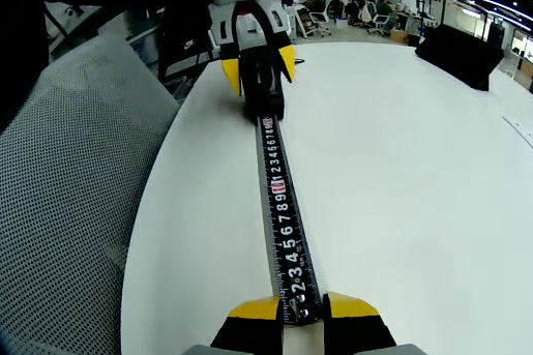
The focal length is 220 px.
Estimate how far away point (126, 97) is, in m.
0.212
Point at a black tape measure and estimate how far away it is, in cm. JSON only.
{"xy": [296, 286], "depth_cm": 12.0}
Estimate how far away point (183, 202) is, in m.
0.185
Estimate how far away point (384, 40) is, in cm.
310.3
